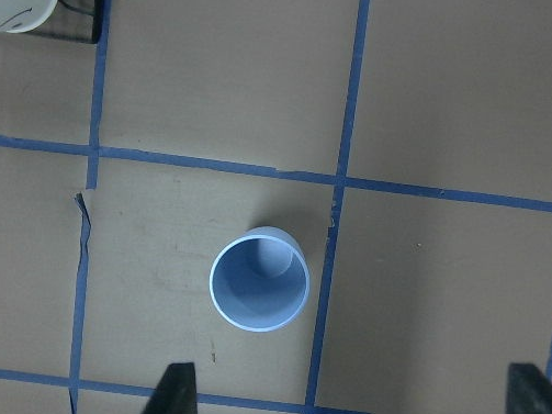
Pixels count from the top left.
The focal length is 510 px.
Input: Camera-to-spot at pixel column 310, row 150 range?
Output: Around 49.1 cm
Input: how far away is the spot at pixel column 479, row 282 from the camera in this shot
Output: Around 50.0 cm
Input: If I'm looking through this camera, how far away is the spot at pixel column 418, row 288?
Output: Around 50.4 cm
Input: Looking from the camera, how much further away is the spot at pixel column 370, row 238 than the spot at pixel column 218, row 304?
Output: Around 9.1 cm
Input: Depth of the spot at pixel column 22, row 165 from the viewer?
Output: Around 50.7 cm
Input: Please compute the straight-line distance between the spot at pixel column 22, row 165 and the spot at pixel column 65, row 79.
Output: Around 9.3 cm
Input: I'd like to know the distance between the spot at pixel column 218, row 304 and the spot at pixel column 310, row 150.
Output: Around 17.4 cm
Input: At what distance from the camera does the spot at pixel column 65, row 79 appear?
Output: Around 49.4 cm
